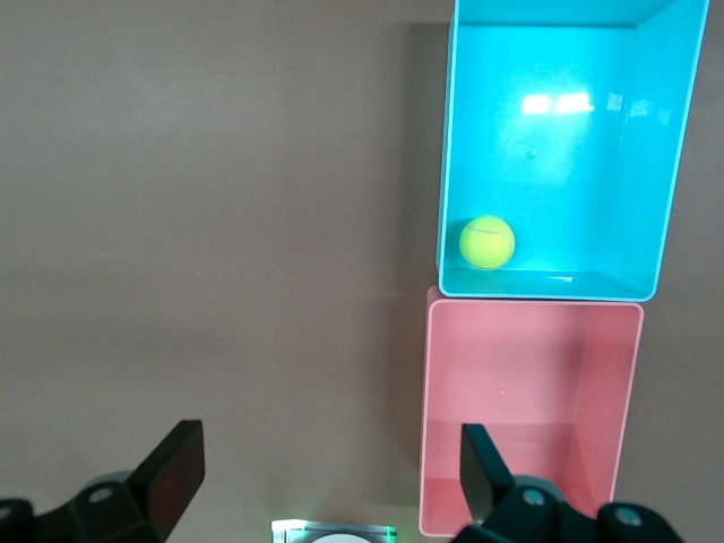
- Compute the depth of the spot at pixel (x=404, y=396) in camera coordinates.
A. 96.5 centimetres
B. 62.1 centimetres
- B.
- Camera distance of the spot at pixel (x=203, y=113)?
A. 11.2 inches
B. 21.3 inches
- B.
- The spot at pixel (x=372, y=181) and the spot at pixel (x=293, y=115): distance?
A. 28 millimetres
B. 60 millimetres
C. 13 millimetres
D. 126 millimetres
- D.
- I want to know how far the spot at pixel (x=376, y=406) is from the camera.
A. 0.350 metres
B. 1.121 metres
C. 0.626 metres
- C.
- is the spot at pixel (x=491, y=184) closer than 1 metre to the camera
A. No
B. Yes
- B.
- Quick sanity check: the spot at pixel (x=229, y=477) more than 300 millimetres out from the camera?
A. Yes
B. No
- A.
